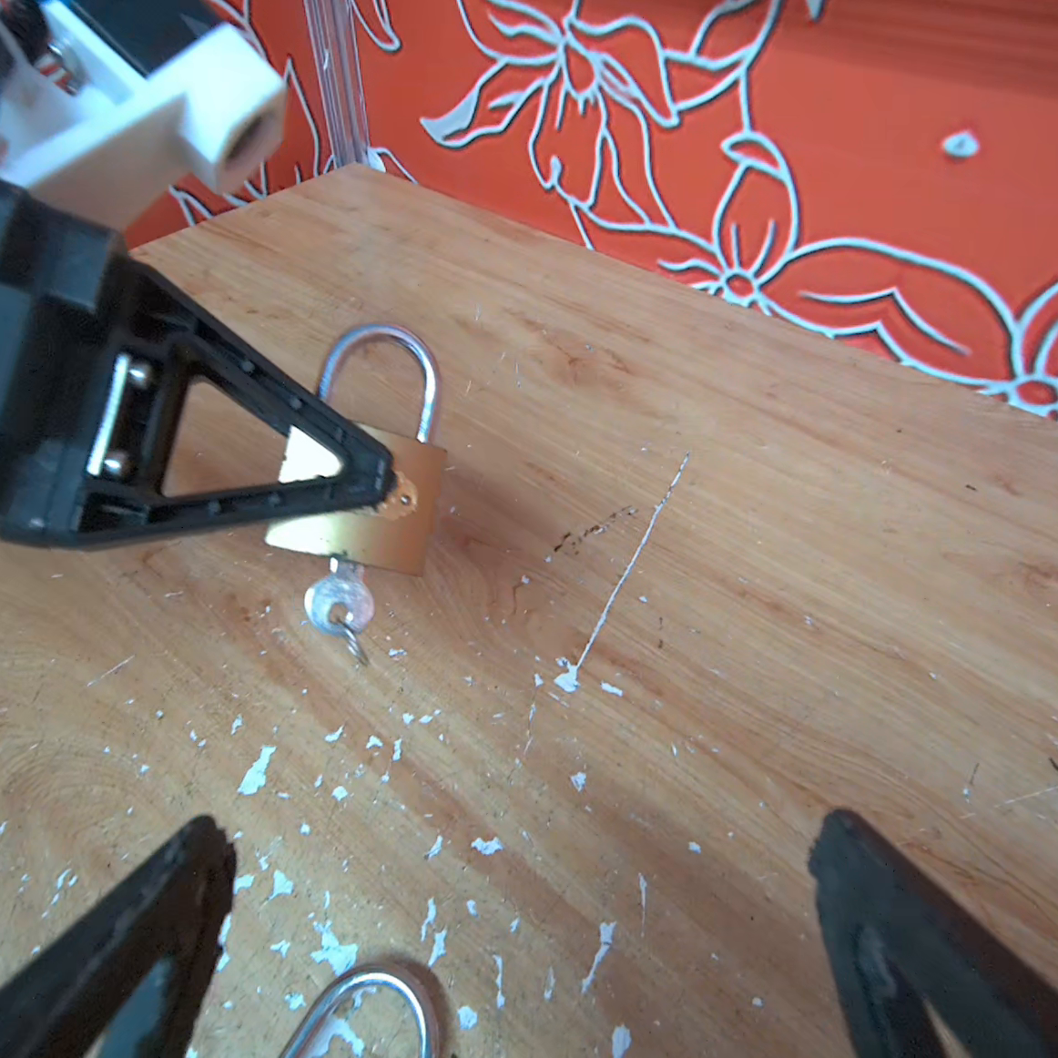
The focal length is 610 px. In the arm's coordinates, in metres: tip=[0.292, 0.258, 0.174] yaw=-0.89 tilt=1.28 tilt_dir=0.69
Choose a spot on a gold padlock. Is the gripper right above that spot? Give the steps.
Gold padlock: pixel (398, 523)
Going straight down, the gripper lands at: (520, 1025)
Offset right in the image: about -0.037 m
Offset up in the image: about 0.097 m
Image right, in the arm's axes = (cos(yaw), sin(yaw)) = (cos(-0.89), sin(-0.89)) = (0.629, -0.777)
Image up, in the arm's axes = (-sin(yaw), cos(yaw)) = (0.777, 0.629)
Move = offset right * image right + offset up * image up = -0.037 * (0.629, -0.777) + 0.097 * (0.777, 0.629) = (0.052, 0.090) m
New position = tip + move = (0.292, 0.258) + (0.052, 0.090) = (0.344, 0.348) m
Distance to move = sqrt(0.052^2 + 0.090^2) = 0.104 m
Lined up (within 0.02 m)? 0.104 >= 0.02, so no
